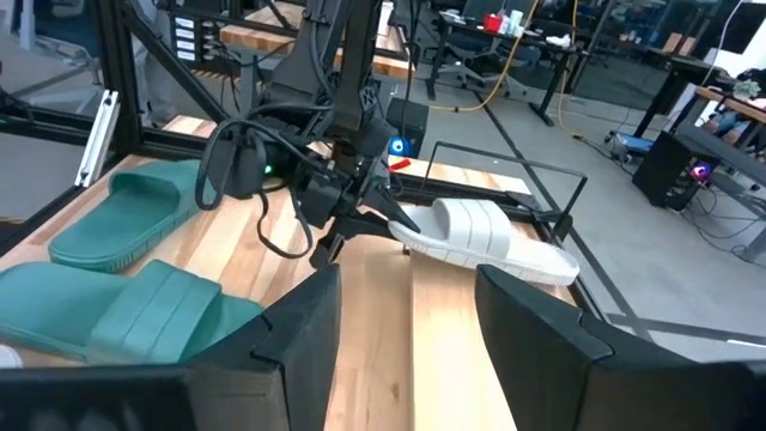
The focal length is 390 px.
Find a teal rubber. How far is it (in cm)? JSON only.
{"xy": [147, 207], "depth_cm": 50.8}
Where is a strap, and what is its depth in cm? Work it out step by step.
Position in the image: (147, 325)
Edges: (115, 300), (187, 343)
Size in pixels = √((187 − 115)² + (343 − 300)²) = 84 px
Actual size ≈ 7.5 cm
Distance = focal length × actual size / size in pixels = 390 × 7.5 / 84 = 34.8 cm
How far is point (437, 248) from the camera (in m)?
0.448
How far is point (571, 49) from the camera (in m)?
3.965
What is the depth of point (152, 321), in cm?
34.2
